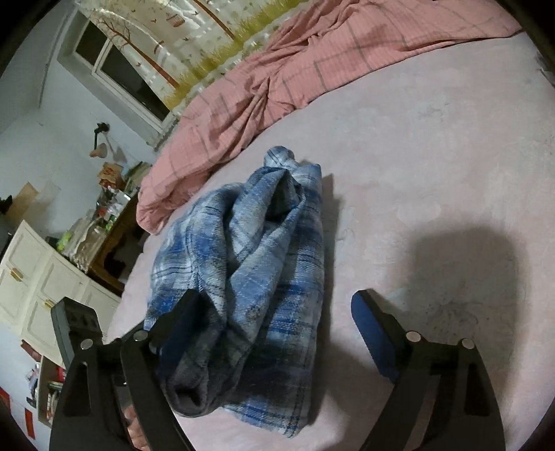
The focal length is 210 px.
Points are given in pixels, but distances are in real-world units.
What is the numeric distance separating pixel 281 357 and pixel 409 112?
0.888ft

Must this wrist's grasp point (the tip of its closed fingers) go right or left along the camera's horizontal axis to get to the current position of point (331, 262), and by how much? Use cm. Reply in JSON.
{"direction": "right", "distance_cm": 3.8}

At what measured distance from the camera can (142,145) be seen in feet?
4.268

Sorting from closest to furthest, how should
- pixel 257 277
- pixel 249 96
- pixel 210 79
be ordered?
1. pixel 257 277
2. pixel 249 96
3. pixel 210 79

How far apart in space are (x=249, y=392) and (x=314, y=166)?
195mm

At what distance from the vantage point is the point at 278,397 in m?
0.087

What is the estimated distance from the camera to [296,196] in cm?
15.9

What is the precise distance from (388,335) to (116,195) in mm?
1659

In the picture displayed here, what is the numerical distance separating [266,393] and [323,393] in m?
0.032

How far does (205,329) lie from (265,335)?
0.104 feet

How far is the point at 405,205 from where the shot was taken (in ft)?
0.431

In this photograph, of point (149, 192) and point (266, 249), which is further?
point (149, 192)

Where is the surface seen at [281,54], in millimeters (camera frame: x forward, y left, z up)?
(513, -14, 585)

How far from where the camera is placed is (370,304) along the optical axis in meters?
0.091

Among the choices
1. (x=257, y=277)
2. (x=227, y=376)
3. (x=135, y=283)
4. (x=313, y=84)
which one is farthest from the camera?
(x=135, y=283)

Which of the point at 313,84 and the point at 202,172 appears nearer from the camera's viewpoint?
the point at 313,84

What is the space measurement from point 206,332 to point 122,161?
196.0 centimetres

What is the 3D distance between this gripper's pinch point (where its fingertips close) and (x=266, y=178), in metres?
0.080

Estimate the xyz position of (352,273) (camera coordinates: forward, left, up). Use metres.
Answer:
(0.131, -0.049, -0.025)

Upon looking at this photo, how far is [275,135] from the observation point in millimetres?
445

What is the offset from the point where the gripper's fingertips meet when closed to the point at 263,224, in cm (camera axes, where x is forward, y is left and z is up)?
(0.5, 0.9, 4.2)

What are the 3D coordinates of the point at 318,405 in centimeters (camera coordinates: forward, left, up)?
(8.9, -2.3, -9.5)

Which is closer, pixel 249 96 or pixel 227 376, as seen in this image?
pixel 227 376

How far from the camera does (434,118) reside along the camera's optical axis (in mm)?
150

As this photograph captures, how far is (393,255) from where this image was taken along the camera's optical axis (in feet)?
0.387

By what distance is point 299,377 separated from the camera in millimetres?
93

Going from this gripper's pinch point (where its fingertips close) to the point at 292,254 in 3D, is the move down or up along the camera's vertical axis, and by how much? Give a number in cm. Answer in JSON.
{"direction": "up", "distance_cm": 2.4}
